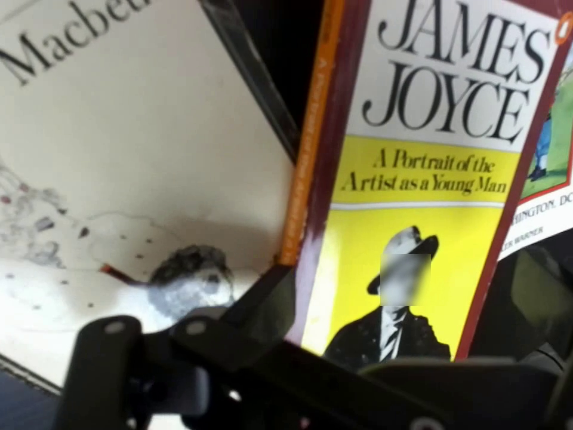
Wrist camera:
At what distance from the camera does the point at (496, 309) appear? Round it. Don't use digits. twenty-eight centimetres
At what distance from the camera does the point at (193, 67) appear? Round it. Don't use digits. twelve centimetres
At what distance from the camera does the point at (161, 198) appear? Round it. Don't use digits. thirteen centimetres
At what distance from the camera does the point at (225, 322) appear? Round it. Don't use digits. eleven centimetres
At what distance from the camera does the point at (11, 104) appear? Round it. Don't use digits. ten centimetres
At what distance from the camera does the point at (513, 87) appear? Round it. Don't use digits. sixteen centimetres
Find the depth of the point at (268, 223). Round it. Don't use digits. fifteen centimetres
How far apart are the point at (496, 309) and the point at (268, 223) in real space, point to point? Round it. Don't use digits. twenty centimetres
